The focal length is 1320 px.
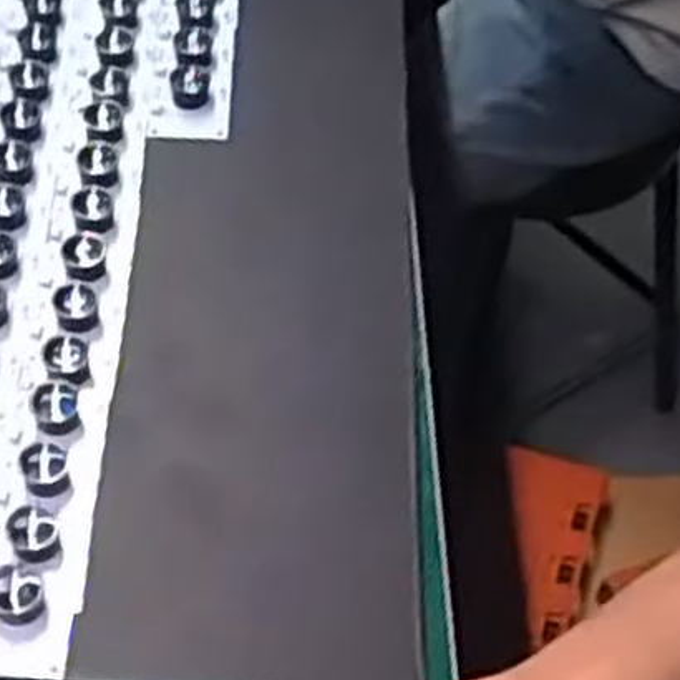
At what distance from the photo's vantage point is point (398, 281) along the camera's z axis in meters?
0.669

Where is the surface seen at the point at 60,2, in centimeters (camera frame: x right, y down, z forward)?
(-16.2, -19.5, 77.6)

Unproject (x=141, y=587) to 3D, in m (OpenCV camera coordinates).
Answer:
(-0.083, 0.103, 0.542)

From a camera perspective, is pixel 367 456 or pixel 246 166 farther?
pixel 246 166

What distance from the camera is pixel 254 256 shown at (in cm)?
67.9

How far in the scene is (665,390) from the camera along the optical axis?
144.4cm

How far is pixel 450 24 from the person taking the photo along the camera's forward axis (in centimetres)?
106.1

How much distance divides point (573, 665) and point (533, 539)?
2.392 ft

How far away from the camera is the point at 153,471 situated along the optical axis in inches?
22.48

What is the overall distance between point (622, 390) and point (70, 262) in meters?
0.898

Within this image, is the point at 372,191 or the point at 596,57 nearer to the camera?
the point at 372,191

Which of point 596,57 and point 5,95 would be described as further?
point 596,57

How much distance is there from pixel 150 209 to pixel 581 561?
1.887 ft

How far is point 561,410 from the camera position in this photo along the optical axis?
1416mm

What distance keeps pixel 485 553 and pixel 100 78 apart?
539 millimetres

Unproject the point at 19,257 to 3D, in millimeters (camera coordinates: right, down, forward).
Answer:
(-159, -41, 650)

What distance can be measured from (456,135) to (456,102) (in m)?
0.025

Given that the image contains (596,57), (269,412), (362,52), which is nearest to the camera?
(269,412)

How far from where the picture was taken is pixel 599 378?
141.7cm

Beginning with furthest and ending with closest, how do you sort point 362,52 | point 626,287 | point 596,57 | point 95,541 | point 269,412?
point 626,287, point 596,57, point 362,52, point 269,412, point 95,541

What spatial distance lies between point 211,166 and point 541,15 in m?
0.418

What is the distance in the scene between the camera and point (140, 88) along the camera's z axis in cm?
73.1

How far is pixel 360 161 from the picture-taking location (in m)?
0.719
